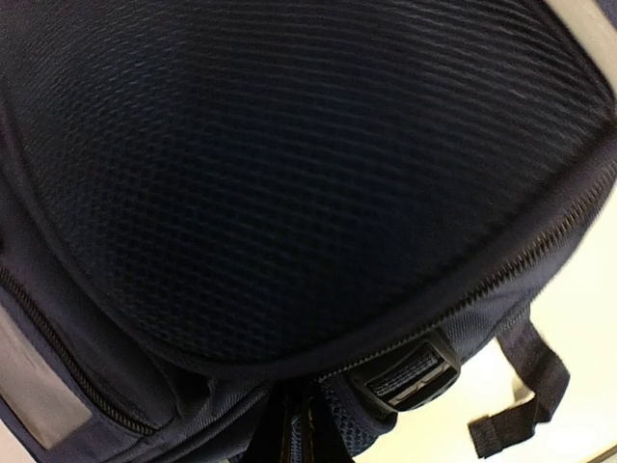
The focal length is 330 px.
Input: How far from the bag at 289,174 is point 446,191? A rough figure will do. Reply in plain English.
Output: The distance is about 37 mm.
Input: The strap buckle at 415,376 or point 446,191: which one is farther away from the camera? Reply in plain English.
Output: The strap buckle at 415,376 lies farther out.
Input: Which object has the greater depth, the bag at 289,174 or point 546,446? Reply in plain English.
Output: Point 546,446, I'd say.
